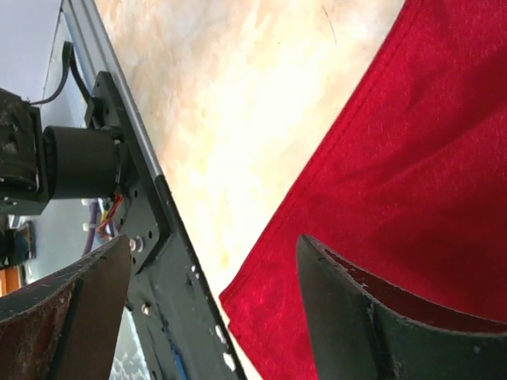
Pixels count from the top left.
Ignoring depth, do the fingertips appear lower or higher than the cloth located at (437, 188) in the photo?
lower
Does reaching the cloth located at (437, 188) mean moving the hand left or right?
right
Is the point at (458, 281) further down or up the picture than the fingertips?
down
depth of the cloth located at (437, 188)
5.0 inches
